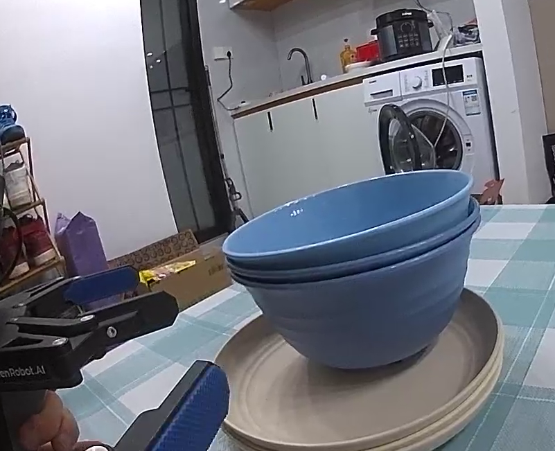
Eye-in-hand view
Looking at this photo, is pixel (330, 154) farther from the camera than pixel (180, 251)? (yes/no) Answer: yes
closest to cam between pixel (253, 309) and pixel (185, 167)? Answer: pixel (253, 309)
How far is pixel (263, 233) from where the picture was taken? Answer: 0.32 metres
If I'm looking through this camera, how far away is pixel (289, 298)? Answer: 0.22 metres
